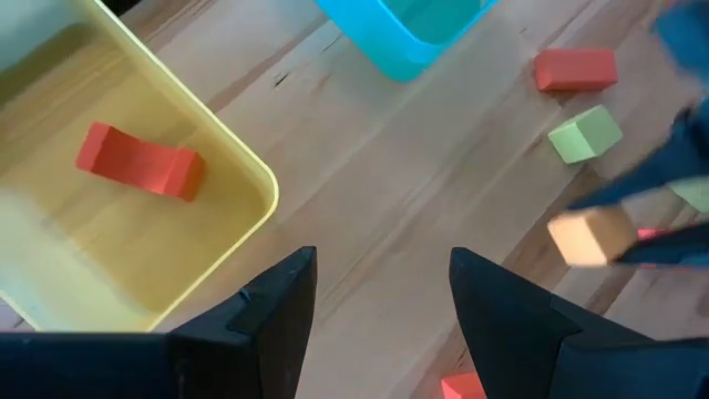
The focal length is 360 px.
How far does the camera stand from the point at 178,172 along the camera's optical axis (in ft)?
0.712

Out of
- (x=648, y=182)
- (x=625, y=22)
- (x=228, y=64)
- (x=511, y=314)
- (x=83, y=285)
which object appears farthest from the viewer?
(x=625, y=22)

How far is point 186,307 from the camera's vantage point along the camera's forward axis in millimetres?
231

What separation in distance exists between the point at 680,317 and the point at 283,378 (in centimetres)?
35.4

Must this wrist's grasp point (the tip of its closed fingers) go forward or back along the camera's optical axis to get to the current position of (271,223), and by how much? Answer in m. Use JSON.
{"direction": "forward", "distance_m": 0.136}

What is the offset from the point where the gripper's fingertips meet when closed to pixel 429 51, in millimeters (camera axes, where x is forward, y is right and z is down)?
(104, 33, -109)

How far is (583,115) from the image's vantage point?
26.6 centimetres

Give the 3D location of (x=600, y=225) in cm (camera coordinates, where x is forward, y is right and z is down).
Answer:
(21.9, 15.1, 1.4)

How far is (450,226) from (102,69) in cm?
26.6

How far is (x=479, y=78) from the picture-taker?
0.937 feet

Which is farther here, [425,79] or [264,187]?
[425,79]

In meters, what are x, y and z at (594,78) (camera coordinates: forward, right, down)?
(0.285, 0.190, -0.100)

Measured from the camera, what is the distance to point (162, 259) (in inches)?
9.20

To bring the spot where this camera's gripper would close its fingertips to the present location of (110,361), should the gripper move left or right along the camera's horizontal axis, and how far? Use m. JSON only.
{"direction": "left", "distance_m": 0.034}

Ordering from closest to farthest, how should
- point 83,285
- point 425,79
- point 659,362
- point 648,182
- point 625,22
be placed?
point 659,362 < point 648,182 < point 83,285 < point 425,79 < point 625,22

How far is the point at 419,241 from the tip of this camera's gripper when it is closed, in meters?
0.155

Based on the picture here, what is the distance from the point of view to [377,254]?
0.254 meters

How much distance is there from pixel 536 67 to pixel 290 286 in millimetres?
299

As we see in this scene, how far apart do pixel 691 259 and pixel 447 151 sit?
0.513 ft

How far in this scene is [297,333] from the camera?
0.262 feet

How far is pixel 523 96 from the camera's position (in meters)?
0.290

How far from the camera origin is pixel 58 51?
9.25 inches

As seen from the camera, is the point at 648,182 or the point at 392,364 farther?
the point at 392,364

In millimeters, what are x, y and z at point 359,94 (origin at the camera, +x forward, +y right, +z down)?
(268, 2, -80)

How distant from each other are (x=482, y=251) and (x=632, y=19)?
25.5 cm

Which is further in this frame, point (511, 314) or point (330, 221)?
point (330, 221)

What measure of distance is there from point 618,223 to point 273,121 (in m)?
0.237
